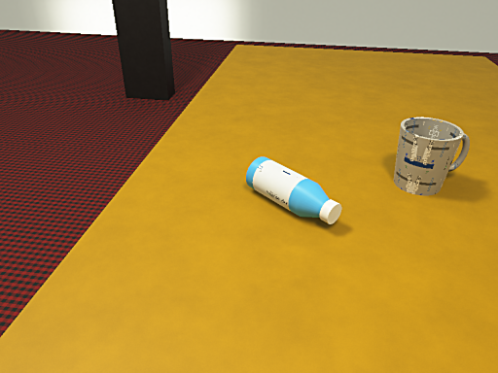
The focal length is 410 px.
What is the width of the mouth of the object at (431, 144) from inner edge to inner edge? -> 3.1 inches
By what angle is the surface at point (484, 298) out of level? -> 0°
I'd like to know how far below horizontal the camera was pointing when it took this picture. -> 32°
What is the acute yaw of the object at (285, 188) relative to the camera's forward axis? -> 42°
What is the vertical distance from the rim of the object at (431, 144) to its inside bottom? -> 3.6 inches
